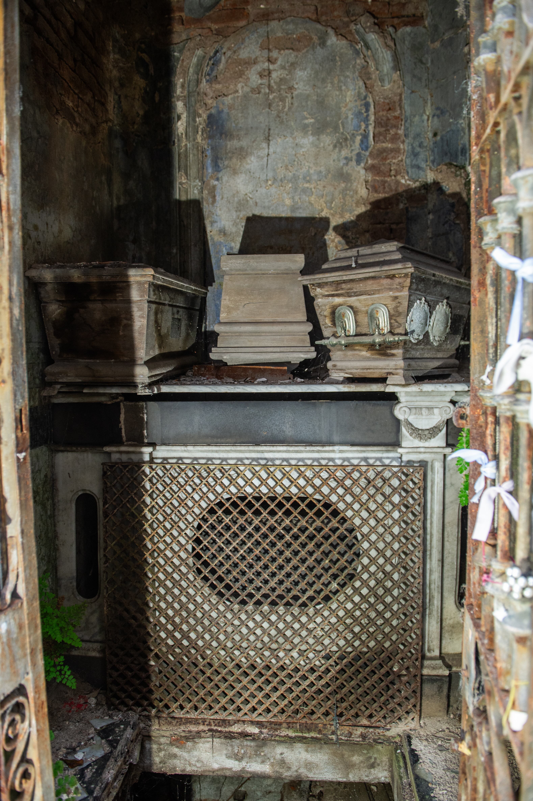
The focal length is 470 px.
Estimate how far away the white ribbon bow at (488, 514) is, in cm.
149.2
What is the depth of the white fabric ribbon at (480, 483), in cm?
157.7
